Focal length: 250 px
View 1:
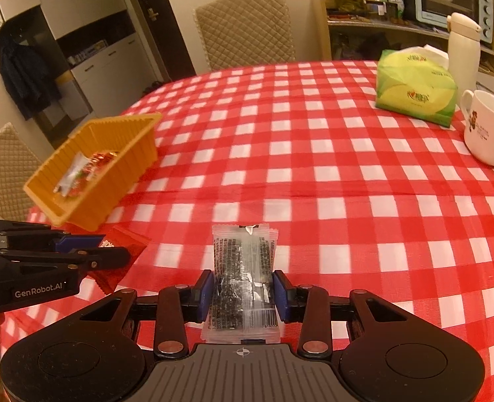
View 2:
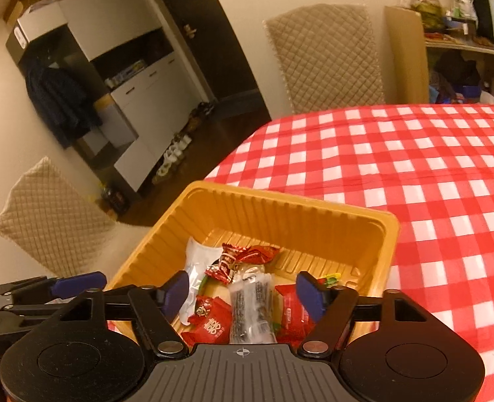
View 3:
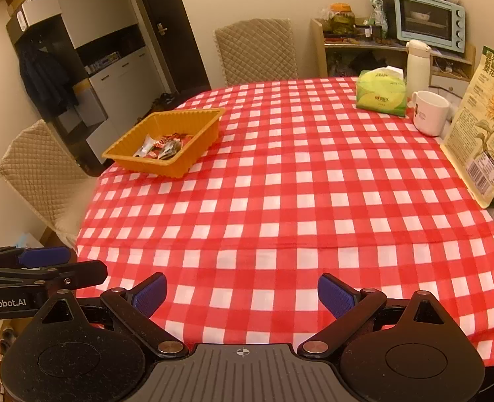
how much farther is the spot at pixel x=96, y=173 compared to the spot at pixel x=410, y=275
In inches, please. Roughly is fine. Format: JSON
{"result_in": 75}
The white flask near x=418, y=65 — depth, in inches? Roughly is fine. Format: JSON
{"result_in": 18}
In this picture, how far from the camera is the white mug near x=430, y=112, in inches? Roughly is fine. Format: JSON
{"result_in": 15}
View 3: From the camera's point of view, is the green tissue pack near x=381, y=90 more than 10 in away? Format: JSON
{"result": true}
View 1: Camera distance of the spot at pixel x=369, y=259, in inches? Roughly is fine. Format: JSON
{"result_in": 8}
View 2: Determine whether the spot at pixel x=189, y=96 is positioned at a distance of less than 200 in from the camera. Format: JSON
{"result": true}
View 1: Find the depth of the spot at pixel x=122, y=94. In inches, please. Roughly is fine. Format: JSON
{"result_in": 89}
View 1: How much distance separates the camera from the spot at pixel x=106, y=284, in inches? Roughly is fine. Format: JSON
{"result_in": 7}
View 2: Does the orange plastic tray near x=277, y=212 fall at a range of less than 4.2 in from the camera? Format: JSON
{"result": false}
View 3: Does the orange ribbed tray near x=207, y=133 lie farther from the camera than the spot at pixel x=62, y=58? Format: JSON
{"result": false}
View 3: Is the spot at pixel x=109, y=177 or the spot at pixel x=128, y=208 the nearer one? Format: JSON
{"result": "spot at pixel x=128, y=208"}
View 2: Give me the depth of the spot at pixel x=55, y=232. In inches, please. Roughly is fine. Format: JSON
{"result_in": 34}
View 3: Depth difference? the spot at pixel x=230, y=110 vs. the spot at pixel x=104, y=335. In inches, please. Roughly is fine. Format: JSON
{"result_in": 25}
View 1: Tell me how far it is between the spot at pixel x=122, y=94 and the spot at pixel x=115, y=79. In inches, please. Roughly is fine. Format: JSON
{"result_in": 8}
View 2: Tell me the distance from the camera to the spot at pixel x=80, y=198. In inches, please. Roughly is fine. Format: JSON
{"result_in": 38}
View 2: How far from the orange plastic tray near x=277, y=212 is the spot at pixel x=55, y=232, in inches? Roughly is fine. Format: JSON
{"result_in": 42}
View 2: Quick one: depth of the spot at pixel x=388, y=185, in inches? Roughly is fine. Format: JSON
{"result_in": 11}
